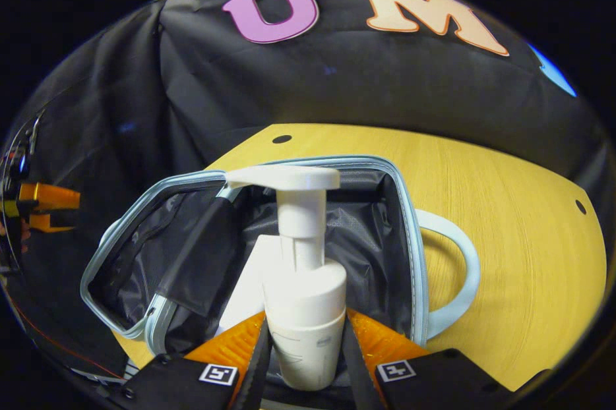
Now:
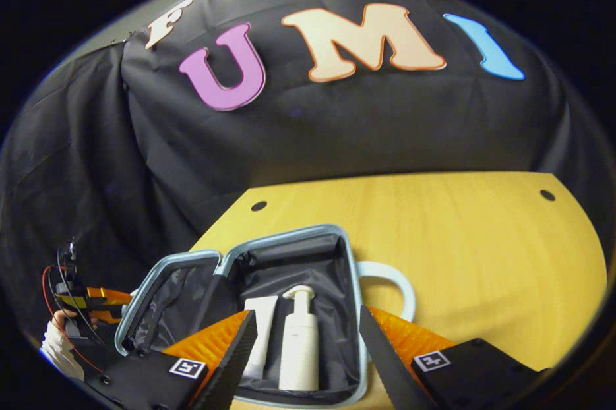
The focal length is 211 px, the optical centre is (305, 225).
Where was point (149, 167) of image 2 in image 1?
[168, 96]
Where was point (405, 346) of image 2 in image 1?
on the gripper
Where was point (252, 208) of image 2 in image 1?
[274, 141]
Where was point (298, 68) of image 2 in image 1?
[355, 15]
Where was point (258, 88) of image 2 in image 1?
[307, 25]
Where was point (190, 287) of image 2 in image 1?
[183, 214]
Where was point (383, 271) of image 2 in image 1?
[441, 226]
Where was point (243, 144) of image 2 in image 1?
[278, 76]
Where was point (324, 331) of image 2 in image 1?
[351, 298]
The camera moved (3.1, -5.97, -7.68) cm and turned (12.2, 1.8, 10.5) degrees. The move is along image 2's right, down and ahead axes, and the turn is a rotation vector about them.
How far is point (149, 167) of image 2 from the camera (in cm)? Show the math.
In image 1: (168, 96)
Lens distortion: too large to triangulate
Depth by eye ≈ 74.2 cm
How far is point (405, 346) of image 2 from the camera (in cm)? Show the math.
In image 1: it moves with the camera, so can't triangulate
Depth by eye ≈ 8.3 cm
